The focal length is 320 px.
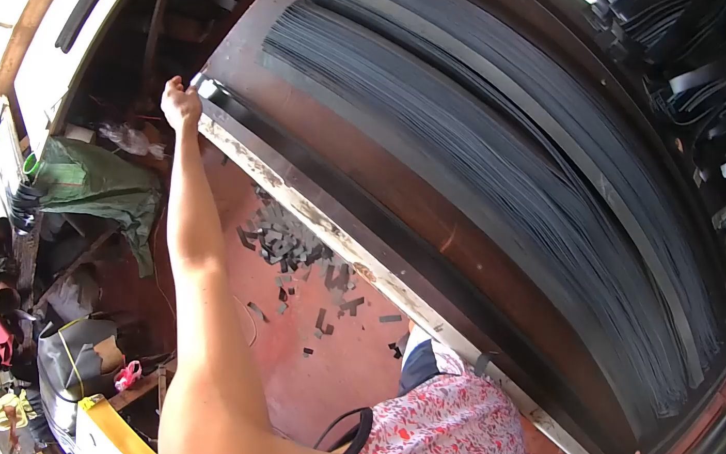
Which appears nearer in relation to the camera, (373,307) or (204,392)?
(204,392)

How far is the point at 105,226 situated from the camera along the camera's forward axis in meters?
1.488

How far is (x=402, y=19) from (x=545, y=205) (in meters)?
0.403

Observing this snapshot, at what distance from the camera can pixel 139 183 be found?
1.359 m

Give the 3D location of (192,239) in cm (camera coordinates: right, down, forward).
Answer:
(-19.6, 1.2, 32.8)

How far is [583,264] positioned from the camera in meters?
0.455

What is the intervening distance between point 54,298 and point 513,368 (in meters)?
2.619

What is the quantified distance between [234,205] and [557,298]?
1460 mm

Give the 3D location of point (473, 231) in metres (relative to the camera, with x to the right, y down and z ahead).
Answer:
(0.187, 0.006, 0.513)

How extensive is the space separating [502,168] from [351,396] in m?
1.348

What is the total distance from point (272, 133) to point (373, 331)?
3.654 ft

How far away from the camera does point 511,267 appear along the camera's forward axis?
0.502 m

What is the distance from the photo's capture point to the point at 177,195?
0.361 meters

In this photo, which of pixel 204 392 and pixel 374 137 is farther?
pixel 374 137

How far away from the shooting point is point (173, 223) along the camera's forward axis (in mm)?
337

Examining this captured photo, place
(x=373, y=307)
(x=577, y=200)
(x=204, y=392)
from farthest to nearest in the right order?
(x=373, y=307) > (x=577, y=200) > (x=204, y=392)

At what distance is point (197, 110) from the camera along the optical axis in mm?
439

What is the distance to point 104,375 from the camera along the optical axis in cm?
103.1

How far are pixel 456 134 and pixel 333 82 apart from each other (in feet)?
0.761

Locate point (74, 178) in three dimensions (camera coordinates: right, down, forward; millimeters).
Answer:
(-1426, -281, 1085)

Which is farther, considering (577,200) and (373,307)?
(373,307)

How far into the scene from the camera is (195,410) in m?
0.157

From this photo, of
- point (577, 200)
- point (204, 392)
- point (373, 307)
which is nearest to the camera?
point (204, 392)
